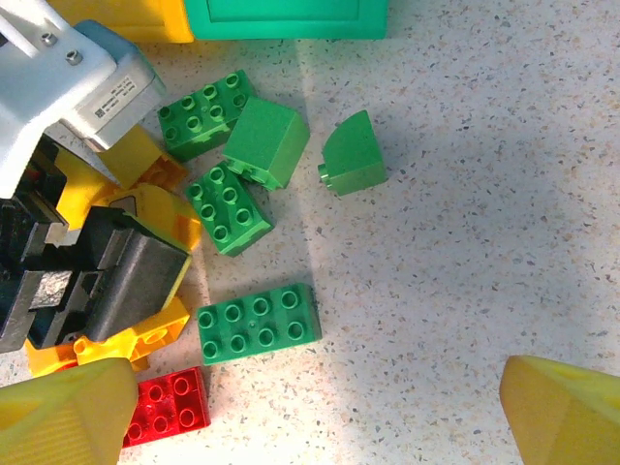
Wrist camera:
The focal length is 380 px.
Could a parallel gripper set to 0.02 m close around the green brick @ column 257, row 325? No
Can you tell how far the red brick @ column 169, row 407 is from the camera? That's 20.5 cm.
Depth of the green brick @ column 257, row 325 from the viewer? 20.1 cm.
